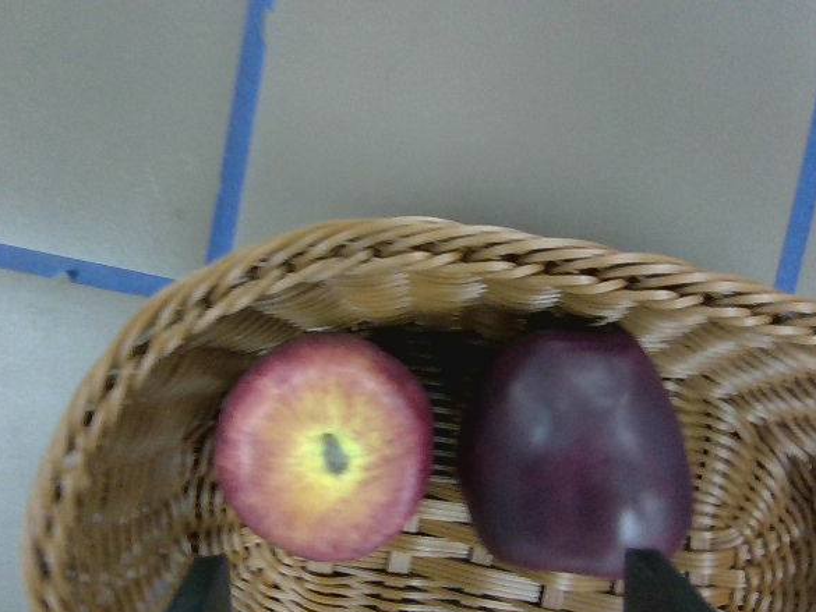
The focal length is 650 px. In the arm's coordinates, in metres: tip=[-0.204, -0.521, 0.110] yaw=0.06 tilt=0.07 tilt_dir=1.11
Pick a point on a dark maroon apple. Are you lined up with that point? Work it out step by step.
Dark maroon apple: pixel (575, 467)
Where the gripper would land: (409, 514)
Offset right in the image ≈ 0.049 m
Offset up in the image ≈ 0.016 m
Image right, in the arm's axes = (cos(yaw), sin(yaw)) = (cos(0.06), sin(0.06)) = (0.998, 0.060)
Image up, in the arm's axes = (-sin(yaw), cos(yaw)) = (-0.060, 0.998)
Move = offset right × image right + offset up × image up = 0.049 × (0.998, 0.060) + 0.016 × (-0.060, 0.998) = (0.048, 0.019) m
Goal = tip + move = (-0.204, -0.521) + (0.048, 0.019) = (-0.156, -0.502) m
Distance to move = √(0.048² + 0.019²) = 0.052 m
Lined up (within 0.02 m)? 0.052 ≥ 0.02, so no
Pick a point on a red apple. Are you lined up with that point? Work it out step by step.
Red apple: pixel (327, 424)
Where the gripper would land: (409, 514)
Offset right in the image ≈ -0.025 m
Offset up in the image ≈ 0.031 m
Image right, in the arm's axes = (cos(yaw), sin(yaw)) = (cos(0.06), sin(0.06)) = (0.998, 0.060)
Image up, in the arm's axes = (-sin(yaw), cos(yaw)) = (-0.060, 0.998)
Move = offset right × image right + offset up × image up = -0.025 × (0.998, 0.060) + 0.031 × (-0.060, 0.998) = (-0.027, 0.029) m
Goal = tip + move = (-0.204, -0.521) + (-0.027, 0.029) = (-0.231, -0.492) m
Distance to move = √((-0.027)² + 0.029²) = 0.040 m
Lined up (within 0.02 m)? 0.040 ≥ 0.02, so no
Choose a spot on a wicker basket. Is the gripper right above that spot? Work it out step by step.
Wicker basket: pixel (126, 505)
Where the gripper would land: (409, 514)
Offset right in the image ≈ -0.098 m
Offset up in the image ≈ -0.002 m
Image right, in the arm's axes = (cos(yaw), sin(yaw)) = (cos(0.06), sin(0.06)) = (0.998, 0.060)
Image up, in the arm's axes = (-sin(yaw), cos(yaw)) = (-0.060, 0.998)
Move = offset right × image right + offset up × image up = -0.098 × (0.998, 0.060) + (-0.002) × (-0.060, 0.998) = (-0.098, -0.008) m
Goal = tip + move = (-0.204, -0.521) + (-0.098, -0.008) = (-0.302, -0.529) m
Distance to move = √((-0.098)² + (-0.008)²) = 0.098 m
Lined up (within 0.02 m)? 0.098 ≥ 0.02, so no
